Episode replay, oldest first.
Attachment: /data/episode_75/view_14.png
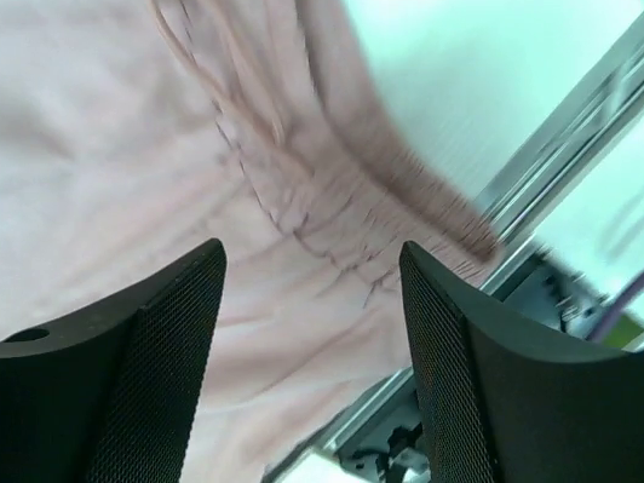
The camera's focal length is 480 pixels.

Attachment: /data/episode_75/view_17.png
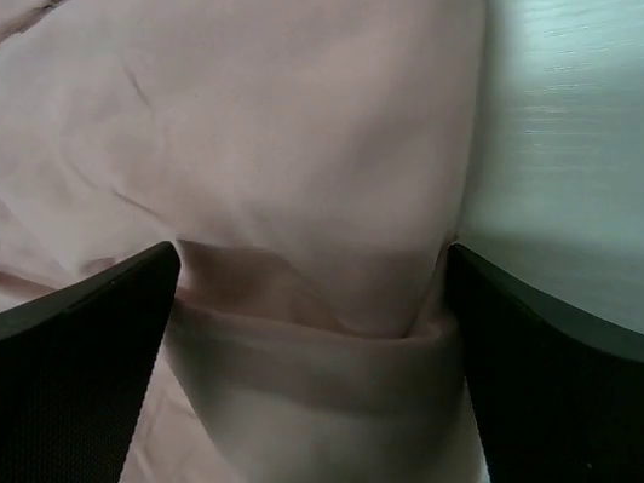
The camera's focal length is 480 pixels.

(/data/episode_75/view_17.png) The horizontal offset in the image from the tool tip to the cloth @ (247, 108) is 21 mm left.
